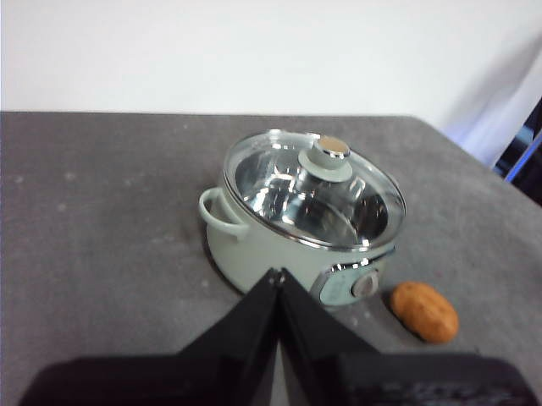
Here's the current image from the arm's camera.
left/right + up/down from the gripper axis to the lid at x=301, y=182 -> right: 32 mm, then down: 79 mm
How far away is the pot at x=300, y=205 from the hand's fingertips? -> 450 mm
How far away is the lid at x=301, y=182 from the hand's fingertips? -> 378 mm
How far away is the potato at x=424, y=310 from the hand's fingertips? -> 420 mm
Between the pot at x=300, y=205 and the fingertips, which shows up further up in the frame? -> the pot at x=300, y=205
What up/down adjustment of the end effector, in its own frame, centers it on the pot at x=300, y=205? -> down: 134 mm
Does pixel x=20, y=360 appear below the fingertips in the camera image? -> yes
